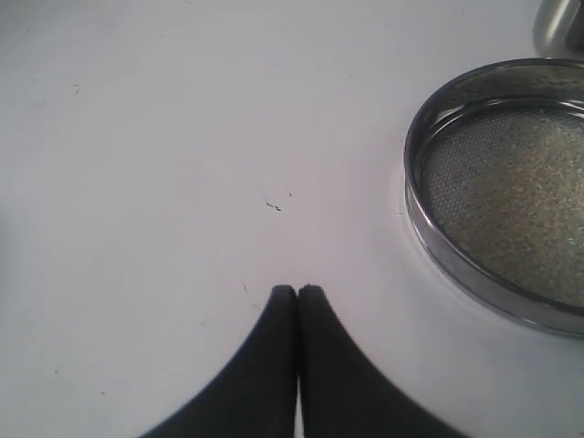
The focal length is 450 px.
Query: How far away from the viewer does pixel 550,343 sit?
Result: 10.5 inches
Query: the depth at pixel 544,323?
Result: 10.1 inches
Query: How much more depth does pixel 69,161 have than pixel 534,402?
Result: 5.9 inches
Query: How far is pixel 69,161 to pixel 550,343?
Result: 15.3 inches
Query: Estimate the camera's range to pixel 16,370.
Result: 11.4 inches
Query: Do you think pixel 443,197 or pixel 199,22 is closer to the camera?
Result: pixel 443,197
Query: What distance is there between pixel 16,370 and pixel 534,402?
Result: 12.2 inches
